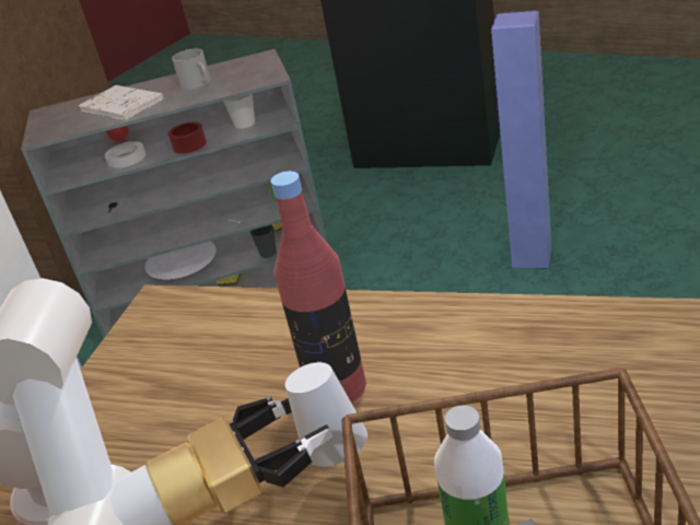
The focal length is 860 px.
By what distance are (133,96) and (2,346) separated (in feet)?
5.477

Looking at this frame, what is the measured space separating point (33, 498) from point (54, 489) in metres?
0.157

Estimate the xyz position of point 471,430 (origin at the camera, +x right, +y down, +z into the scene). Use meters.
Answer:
(0.106, 0.146, 0.749)

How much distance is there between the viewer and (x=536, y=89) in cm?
224.0

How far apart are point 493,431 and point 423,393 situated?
0.352 feet

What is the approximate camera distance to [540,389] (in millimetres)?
832

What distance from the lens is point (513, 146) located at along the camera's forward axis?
7.719 feet

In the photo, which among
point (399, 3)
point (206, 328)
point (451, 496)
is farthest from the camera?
point (399, 3)

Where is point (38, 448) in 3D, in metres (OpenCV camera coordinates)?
(-0.297, 0.178, 0.826)

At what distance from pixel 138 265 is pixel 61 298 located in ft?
6.165

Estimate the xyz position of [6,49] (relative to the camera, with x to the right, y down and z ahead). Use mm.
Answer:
(-985, -609, 2478)

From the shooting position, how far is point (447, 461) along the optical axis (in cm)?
76.9

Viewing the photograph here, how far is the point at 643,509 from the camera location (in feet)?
2.763

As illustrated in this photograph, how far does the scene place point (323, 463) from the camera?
2.934ft

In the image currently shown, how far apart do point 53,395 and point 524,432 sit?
1.652 ft

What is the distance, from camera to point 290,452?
85.4 centimetres

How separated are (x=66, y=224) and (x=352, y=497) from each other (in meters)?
1.883

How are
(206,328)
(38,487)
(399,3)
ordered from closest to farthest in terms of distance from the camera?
(38,487)
(206,328)
(399,3)

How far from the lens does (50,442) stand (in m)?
0.823

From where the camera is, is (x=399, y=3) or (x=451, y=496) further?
(x=399, y=3)

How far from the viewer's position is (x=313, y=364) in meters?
0.908

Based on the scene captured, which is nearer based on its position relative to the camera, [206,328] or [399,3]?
[206,328]

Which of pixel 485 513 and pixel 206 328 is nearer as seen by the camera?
pixel 485 513
